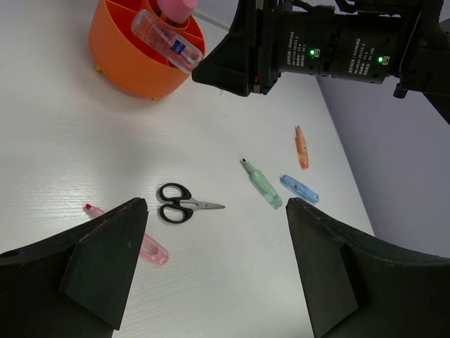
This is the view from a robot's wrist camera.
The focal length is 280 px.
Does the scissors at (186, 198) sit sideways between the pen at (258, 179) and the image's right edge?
no
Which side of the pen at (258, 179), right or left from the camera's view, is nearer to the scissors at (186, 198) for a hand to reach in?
left
